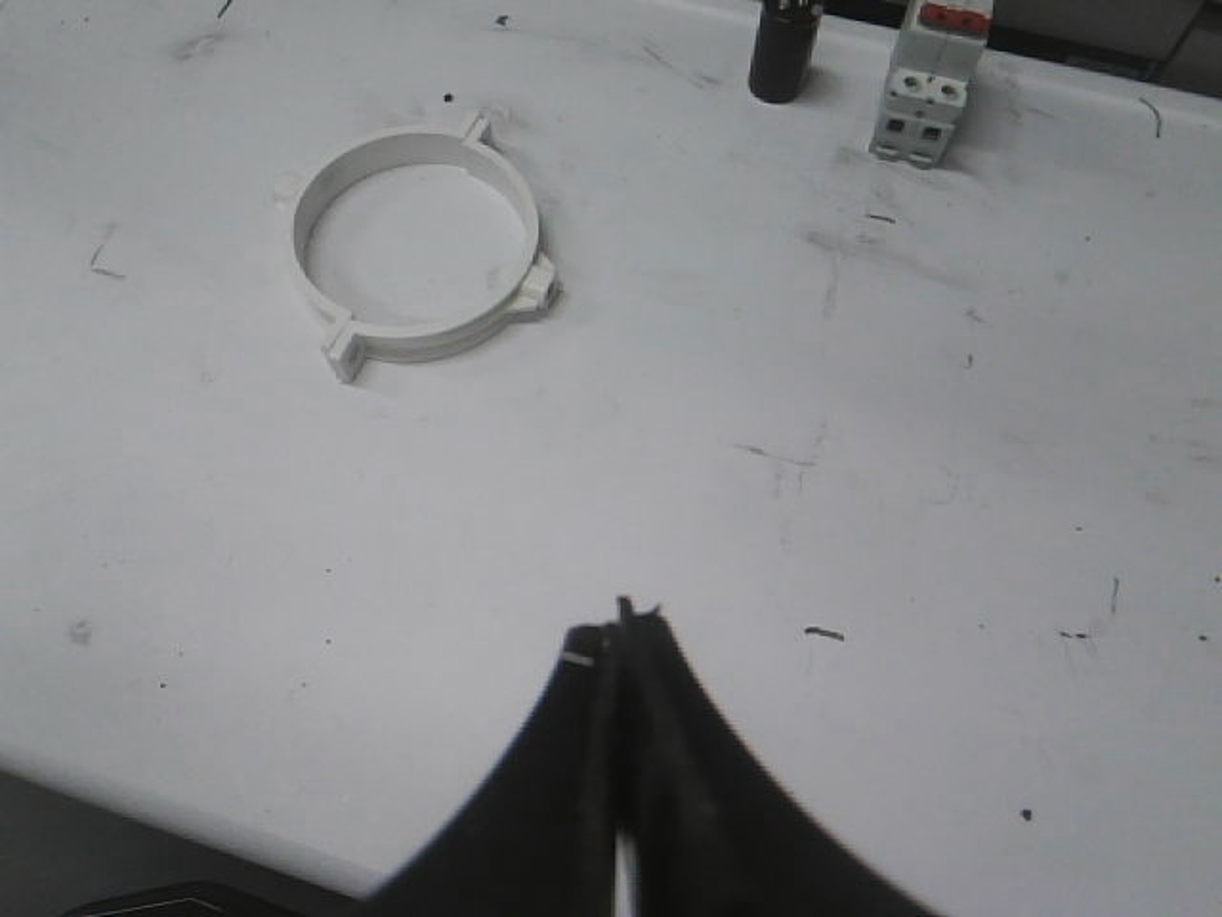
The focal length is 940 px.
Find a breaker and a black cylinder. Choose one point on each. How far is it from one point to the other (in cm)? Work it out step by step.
Breaker: pixel (944, 37), depth ~ 43.2 cm
Black cylinder: pixel (778, 81), depth ~ 48.8 cm
Offset across the image ~ 6.5 cm
Depth offset = 48.8 - 43.2 = 5.6 cm
Total distance = sqrt(offset across the image**2 + depth offset**2) = sqrt(6.5**2 + 5.6**2) = 8.6 cm
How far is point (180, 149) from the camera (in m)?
0.484
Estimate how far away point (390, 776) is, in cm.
34.7
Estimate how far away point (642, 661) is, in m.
0.099
